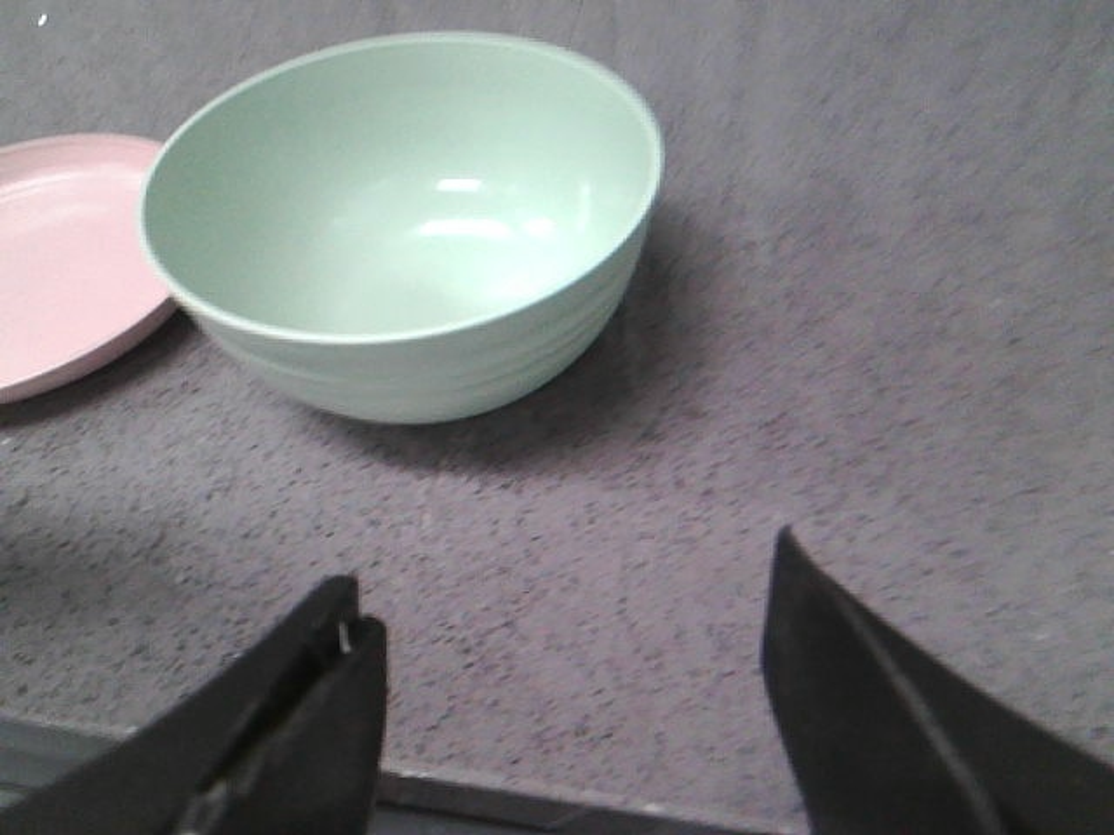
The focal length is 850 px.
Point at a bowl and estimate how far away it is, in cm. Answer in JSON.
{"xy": [395, 221], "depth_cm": 42.3}
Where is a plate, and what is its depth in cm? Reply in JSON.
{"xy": [82, 296], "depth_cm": 42.6}
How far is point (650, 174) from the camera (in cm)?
31.2
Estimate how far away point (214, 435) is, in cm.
36.7
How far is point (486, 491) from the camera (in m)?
0.340
